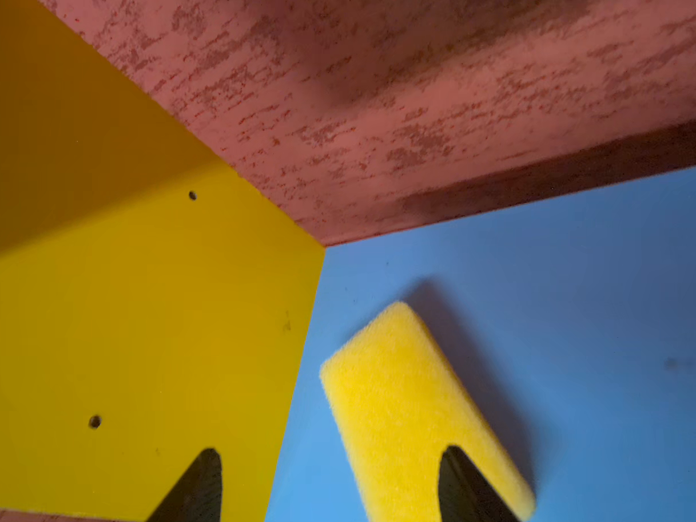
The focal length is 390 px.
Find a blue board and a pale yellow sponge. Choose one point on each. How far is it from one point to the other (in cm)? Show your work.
Blue board: at (652, 320), depth ~ 17.0 cm
Pale yellow sponge: at (400, 404), depth ~ 19.9 cm
Offset in the image plane ~ 11.5 cm
Depth offset = 19.9 - 17.0 = 2.9 cm
Total distance = sqrt(offset in the image plane**2 + depth offset**2) = sqrt(11.5**2 + 2.9**2) = 11.9 cm
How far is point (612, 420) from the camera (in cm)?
16.3
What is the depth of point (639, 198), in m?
0.198
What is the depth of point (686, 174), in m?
0.189
